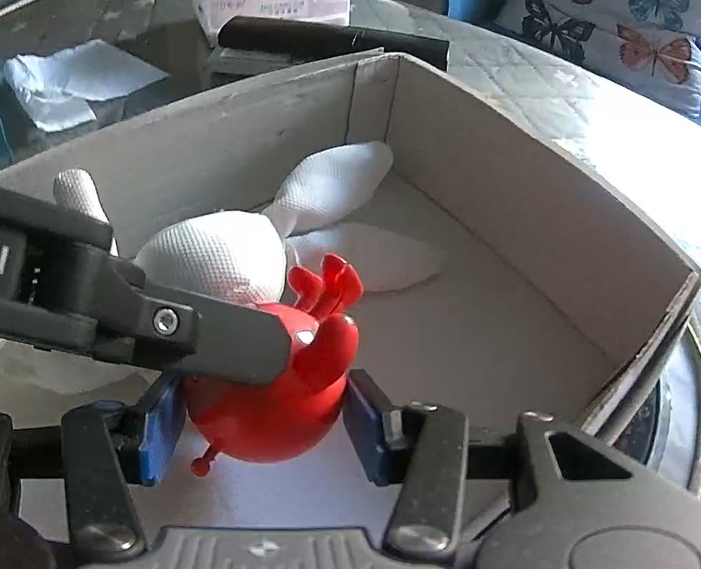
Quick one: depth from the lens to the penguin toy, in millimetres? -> not visible
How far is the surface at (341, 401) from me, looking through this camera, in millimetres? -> 129
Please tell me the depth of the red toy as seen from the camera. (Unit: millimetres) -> 118
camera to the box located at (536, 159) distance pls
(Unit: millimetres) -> 218
